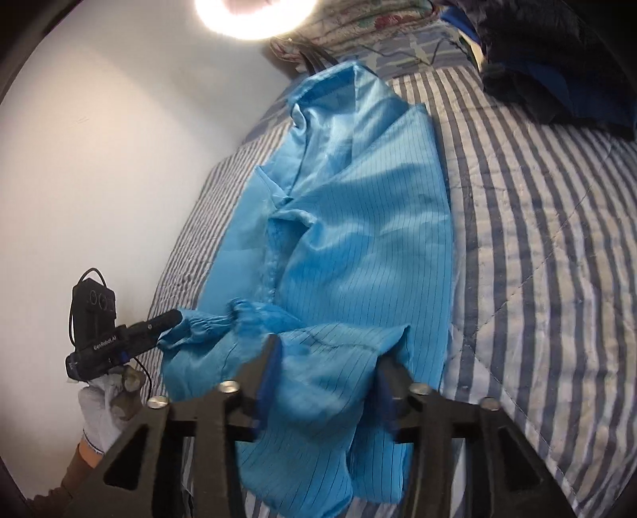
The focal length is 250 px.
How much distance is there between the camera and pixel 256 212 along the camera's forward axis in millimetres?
326

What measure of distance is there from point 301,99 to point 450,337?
41.9cm

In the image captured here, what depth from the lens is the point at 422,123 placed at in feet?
0.749

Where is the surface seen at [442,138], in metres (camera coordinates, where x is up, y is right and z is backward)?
(0.145, 0.132, -0.215)

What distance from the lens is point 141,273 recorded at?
47.4 cm

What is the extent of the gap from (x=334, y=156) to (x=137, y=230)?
1.621 feet

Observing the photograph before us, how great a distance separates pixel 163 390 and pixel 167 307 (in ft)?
0.549

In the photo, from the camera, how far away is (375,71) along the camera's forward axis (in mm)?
427

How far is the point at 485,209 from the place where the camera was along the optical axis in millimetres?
156

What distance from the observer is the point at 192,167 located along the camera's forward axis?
58.9 centimetres

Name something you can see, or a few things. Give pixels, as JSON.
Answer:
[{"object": "elastic cuff", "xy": [207, 323]}, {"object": "white wall", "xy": [98, 159]}, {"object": "floral pillow", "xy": [357, 24]}]

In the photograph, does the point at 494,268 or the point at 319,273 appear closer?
the point at 494,268

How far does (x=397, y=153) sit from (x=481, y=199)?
102 mm

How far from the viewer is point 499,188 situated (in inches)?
6.10

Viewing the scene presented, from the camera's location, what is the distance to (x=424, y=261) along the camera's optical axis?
0.534 ft

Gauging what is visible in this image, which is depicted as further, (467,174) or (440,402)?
(467,174)

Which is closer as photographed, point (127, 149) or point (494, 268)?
point (494, 268)

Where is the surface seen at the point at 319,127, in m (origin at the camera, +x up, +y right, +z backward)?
(0.223, -0.002, -0.333)
